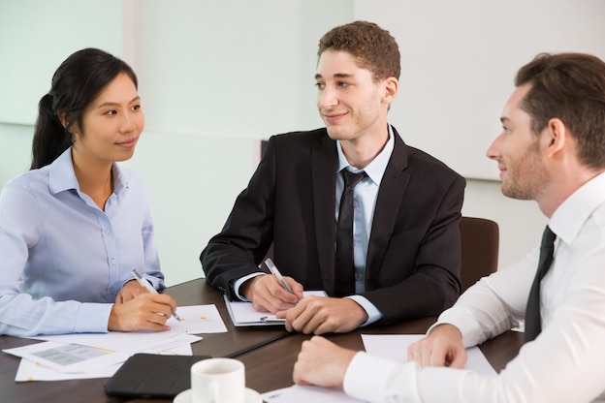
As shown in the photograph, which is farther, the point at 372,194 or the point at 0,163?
the point at 0,163

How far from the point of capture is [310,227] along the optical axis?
7.15ft

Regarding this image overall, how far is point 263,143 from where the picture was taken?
3.83m

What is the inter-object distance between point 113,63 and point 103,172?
1.03 ft

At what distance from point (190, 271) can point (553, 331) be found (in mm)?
3241

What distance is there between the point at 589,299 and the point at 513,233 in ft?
6.59

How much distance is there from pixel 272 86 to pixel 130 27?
105 centimetres

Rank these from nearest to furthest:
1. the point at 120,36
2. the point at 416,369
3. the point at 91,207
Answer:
1. the point at 416,369
2. the point at 91,207
3. the point at 120,36

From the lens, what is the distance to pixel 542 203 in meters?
1.45

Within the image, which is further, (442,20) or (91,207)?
(442,20)

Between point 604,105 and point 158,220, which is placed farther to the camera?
point 158,220

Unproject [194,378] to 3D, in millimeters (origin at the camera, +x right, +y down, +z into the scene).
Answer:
(-178, 291, 1163)

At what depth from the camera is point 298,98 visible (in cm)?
372

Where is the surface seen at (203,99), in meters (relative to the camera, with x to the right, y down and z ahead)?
(-0.57, -0.59, 4.06)

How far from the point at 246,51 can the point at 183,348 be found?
2581mm

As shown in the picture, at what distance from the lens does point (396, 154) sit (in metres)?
2.19

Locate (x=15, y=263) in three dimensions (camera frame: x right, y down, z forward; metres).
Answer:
(-0.72, 0.15, 1.77)

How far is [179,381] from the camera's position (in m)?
1.33

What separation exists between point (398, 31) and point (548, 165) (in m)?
1.93

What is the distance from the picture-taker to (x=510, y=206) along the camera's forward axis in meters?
3.11

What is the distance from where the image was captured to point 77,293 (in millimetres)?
1979

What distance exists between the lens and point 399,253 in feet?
6.81

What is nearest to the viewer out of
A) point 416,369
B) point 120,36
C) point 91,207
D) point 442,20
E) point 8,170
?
point 416,369
